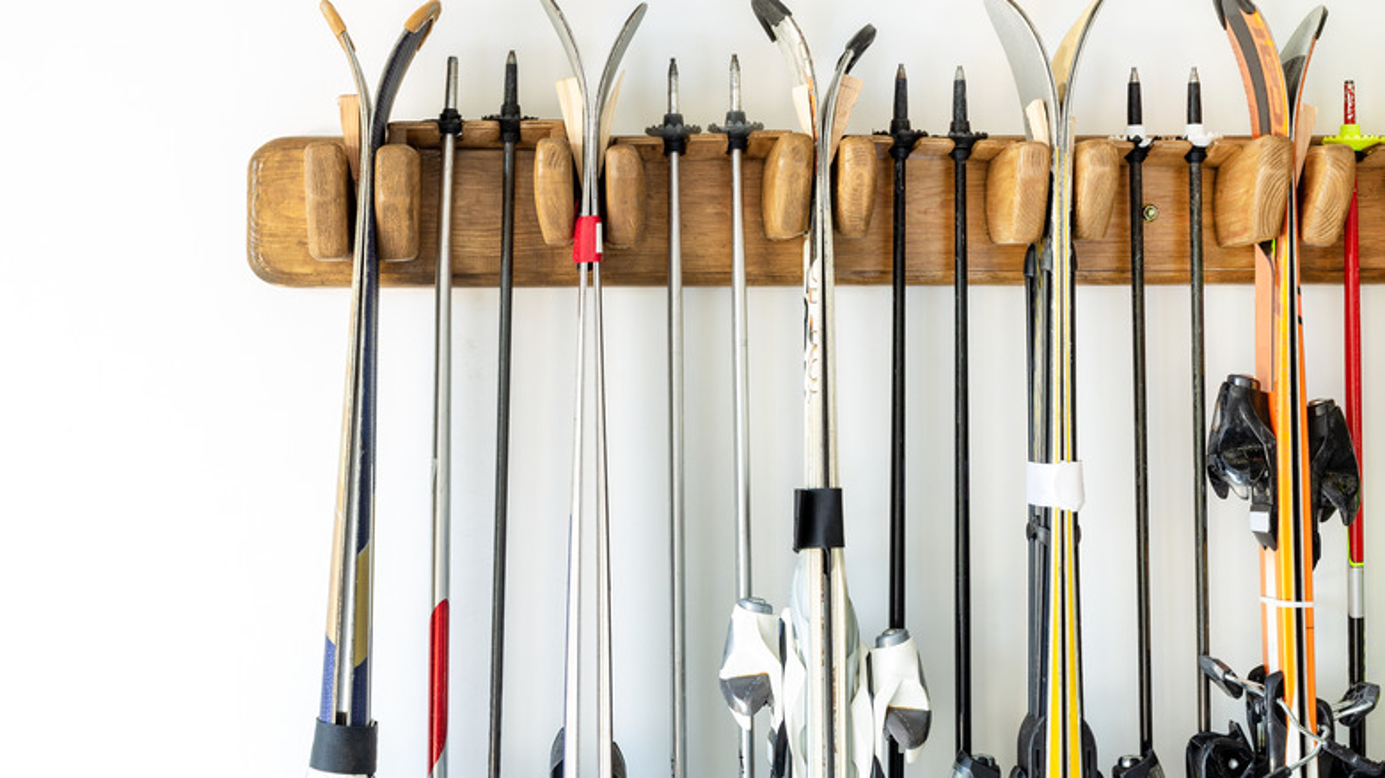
Q: width of the wooden peg located at (327,201)?
A: About 0.2 feet.
Q: Let's figure out how wide the wooden ski rack located at (780,254) is.
A: roughly 0.7 feet
Q: Work out how long the wooden peg located at (327,201) is.
A: I make the wooden peg located at (327,201) about 0.5 feet.
